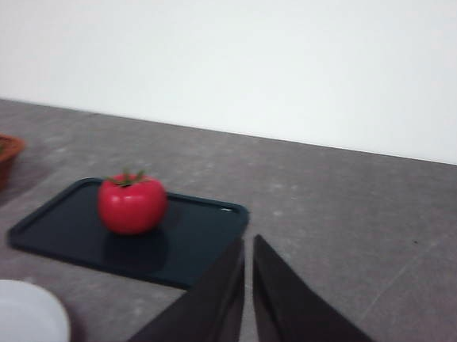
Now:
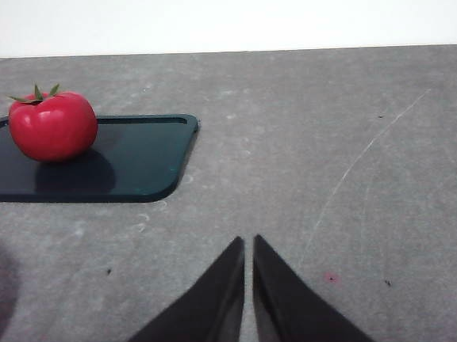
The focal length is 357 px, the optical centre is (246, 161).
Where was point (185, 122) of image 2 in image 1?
[237, 212]
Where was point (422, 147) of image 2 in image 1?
[450, 285]
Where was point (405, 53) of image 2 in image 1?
[449, 172]
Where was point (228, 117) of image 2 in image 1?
[275, 213]
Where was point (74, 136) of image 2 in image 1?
[147, 218]
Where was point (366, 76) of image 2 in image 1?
[408, 192]
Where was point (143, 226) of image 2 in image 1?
hidden
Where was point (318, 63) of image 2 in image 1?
[364, 169]
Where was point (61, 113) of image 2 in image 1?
[142, 199]
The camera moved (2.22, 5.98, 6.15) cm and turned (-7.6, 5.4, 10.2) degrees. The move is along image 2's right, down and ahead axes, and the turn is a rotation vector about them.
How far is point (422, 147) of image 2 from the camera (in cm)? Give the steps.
Match in image 1: (450, 285)
Lens distortion: small
Without the rotation = (450, 285) rotated by (7.6, -5.4, -10.2) degrees = (416, 198)
Parallax in y = 198 − 147 = 51 px
Pixels from centre = 198 − 161 = 37 px
Depth = (focal length × move down − pixels from centre × move ahead) ÷ parallax = (357 × 5.98 − 37 × 6.15) ÷ 51 = (2134.86 − 227.55) ÷ 51 = 1907.31 ÷ 51 = 37.4 cm
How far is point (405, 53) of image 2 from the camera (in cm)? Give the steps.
Match in image 1: (449, 172)
Lens distortion: small
Without the rotation = (449, 172) rotated by (7.6, -5.4, -10.2) degrees = (403, 93)
Parallax in y = 93 − 53 = 40 px
Pixels from centre = 93 − 161 = -68 px
Depth = (focal length × move down − pixels from centre × move ahead) ÷ parallax = (357 × 5.98 − (-68) × 6.15) ÷ 40 = (2134.86 − (-418.2)) ÷ 40 = 2553.06 ÷ 40 = 63.8 cm
